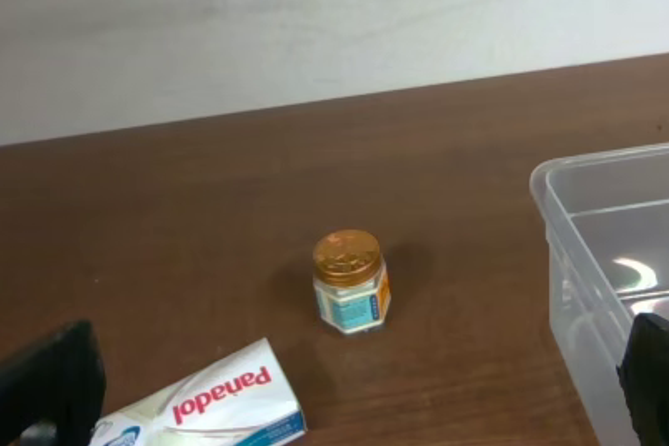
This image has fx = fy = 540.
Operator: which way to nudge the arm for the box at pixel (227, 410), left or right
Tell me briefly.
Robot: Confirmed: left.
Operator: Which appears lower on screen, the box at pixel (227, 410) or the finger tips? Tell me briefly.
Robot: In the image, the box at pixel (227, 410) appears lower than the finger tips.
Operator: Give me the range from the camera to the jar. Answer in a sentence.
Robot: The jar sits about 308 mm away.
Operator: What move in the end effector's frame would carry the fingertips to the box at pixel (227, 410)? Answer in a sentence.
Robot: It's 66 mm to the left, 152 mm down and 108 mm forward.
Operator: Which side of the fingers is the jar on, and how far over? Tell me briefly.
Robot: Roughly 7 mm to the left for the jar.
